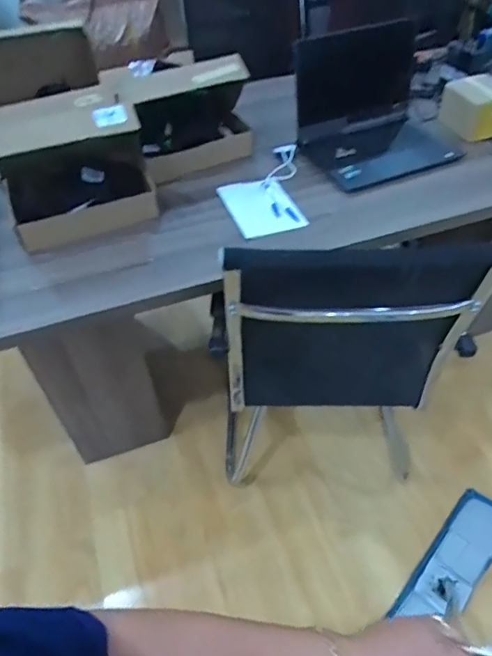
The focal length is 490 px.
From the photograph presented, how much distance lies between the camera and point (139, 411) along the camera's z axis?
1430 millimetres

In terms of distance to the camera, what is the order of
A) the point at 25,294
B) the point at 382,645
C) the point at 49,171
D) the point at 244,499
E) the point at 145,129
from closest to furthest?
the point at 382,645, the point at 25,294, the point at 49,171, the point at 145,129, the point at 244,499

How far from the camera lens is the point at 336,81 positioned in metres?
1.21

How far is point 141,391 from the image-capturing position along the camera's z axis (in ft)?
4.53

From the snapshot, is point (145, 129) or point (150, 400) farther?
point (150, 400)

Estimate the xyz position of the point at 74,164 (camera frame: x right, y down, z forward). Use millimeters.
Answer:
(-363, -349, 1035)

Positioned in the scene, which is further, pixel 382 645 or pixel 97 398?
pixel 97 398

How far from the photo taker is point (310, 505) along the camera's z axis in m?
1.47

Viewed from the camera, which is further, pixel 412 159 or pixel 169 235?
pixel 412 159

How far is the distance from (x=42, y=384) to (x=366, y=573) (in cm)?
93.6

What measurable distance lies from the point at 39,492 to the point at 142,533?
13.78 inches

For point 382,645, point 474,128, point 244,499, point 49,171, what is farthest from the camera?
point 244,499

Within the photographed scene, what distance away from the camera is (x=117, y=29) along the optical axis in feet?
7.24

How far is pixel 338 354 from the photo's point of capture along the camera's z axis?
1026mm

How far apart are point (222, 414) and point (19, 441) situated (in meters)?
0.87

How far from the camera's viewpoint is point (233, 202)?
1.11 meters

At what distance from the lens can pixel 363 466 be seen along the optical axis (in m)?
1.49

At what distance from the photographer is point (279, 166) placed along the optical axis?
1.22 m

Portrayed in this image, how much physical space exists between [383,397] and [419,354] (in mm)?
159

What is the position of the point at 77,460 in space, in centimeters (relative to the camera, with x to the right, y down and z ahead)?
(-50.3, 39.5, 145.1)

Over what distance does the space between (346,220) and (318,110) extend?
0.35 metres

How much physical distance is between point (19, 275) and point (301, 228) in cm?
59.0

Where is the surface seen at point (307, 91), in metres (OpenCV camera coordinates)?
(0.150, -0.574, 1.182)
